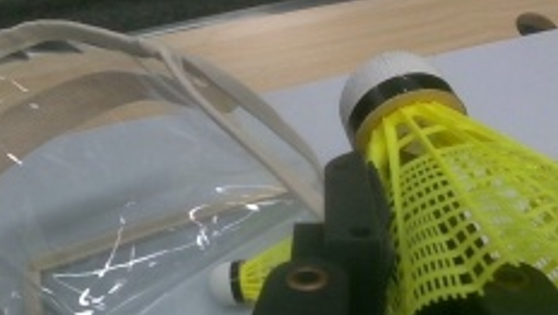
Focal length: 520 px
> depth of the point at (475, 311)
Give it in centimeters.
6.7
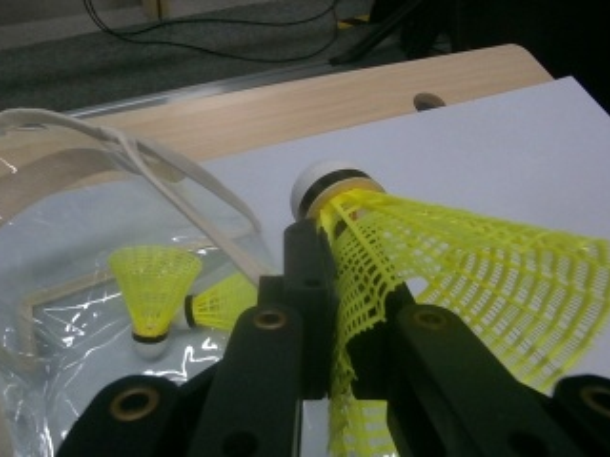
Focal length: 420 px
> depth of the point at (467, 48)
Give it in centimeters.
150.8
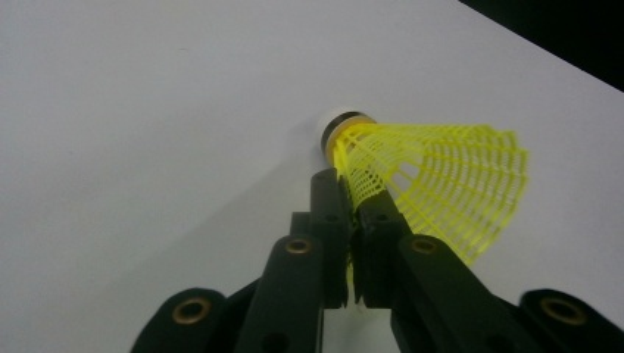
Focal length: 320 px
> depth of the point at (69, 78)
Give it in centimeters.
14.9
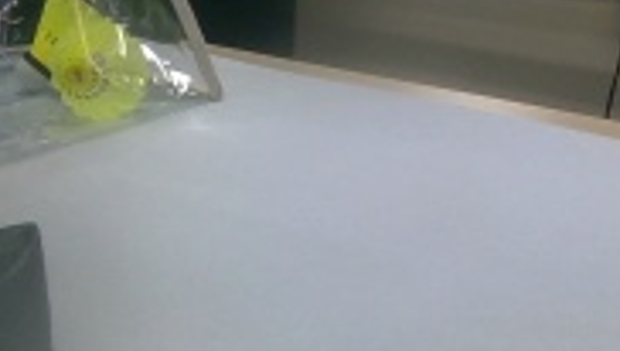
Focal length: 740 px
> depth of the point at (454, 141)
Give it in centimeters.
45.3
